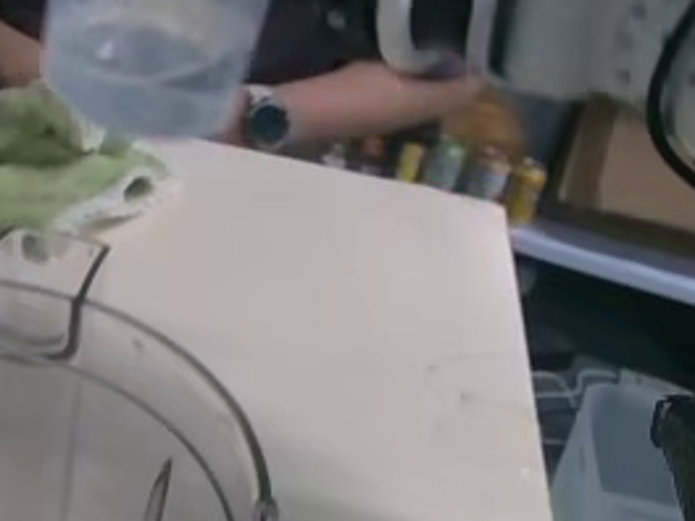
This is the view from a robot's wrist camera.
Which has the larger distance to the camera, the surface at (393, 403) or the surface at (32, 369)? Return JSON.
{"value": "surface at (393, 403)"}
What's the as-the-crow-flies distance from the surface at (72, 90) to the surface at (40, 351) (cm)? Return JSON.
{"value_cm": 16.8}
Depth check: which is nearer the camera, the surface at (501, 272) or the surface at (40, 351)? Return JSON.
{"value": "surface at (40, 351)"}
